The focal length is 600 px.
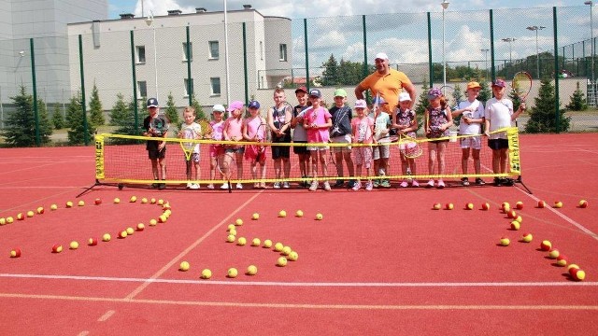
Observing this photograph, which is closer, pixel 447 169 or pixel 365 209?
pixel 365 209

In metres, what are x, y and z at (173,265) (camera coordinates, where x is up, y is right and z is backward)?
(-0.98, -1.26, -5.97)

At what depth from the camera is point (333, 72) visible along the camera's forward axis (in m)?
22.8

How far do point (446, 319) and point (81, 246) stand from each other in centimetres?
445

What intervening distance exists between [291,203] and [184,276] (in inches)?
154

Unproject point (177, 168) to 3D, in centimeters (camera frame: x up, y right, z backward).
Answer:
(-1, -307, -1505)

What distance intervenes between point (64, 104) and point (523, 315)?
41753mm

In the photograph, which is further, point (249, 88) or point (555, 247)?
point (249, 88)

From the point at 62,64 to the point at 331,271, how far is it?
37.7m

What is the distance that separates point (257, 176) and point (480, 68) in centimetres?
1368

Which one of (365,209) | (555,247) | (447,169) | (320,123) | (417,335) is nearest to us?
(417,335)

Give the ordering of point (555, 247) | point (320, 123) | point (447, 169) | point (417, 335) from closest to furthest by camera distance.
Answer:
point (417, 335), point (555, 247), point (320, 123), point (447, 169)

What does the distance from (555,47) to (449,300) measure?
66.8 feet

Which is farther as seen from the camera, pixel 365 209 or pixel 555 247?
pixel 365 209

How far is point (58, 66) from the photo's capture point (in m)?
40.0

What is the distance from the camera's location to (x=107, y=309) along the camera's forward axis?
470cm

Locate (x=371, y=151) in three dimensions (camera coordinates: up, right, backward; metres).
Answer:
(0.29, 1.29, -10.66)

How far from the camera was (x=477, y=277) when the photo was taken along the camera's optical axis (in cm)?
528

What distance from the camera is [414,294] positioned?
16.0ft

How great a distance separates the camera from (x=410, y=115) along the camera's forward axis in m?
10.5

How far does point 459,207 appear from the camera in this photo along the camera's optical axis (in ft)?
28.3

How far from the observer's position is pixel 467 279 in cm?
523

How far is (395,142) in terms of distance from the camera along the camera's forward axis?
1050 centimetres
